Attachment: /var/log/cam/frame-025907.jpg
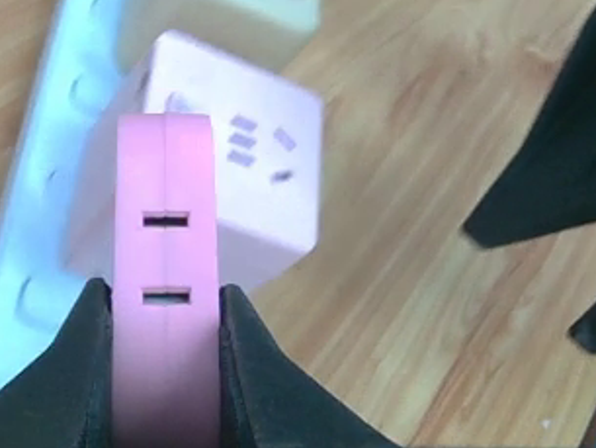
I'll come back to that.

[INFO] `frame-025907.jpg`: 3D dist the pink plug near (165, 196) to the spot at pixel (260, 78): 136 mm
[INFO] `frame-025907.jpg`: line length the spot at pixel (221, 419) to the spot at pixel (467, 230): 144 mm
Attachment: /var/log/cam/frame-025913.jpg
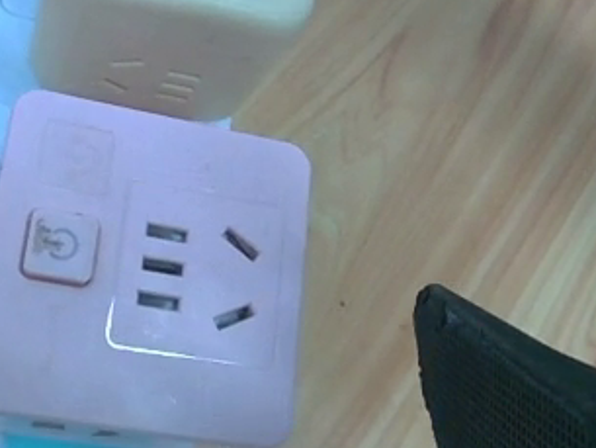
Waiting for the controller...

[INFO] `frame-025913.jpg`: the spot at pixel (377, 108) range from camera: 286 mm
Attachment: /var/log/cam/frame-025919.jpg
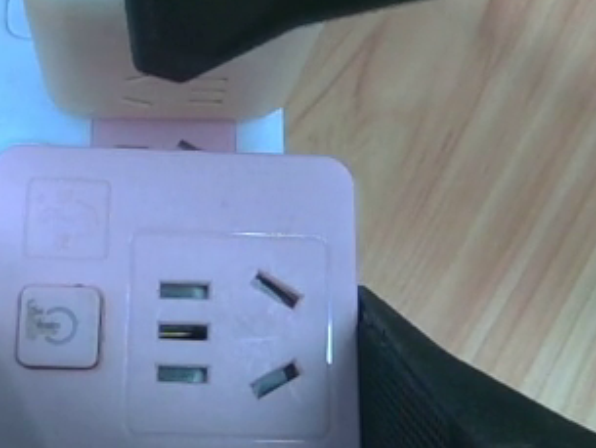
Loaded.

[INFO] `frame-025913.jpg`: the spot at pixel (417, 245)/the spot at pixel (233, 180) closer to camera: the spot at pixel (233, 180)
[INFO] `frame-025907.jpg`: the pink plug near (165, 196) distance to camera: 134 mm
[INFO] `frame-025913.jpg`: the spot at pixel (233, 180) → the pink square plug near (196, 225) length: 12 mm
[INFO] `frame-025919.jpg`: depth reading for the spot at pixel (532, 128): 252 mm
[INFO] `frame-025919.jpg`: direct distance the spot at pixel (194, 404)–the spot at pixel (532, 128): 160 mm
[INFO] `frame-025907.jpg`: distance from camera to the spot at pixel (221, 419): 120 mm
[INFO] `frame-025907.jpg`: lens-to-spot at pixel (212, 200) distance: 135 mm
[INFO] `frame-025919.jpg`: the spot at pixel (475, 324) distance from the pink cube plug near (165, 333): 127 mm
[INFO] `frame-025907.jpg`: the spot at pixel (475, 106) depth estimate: 473 mm
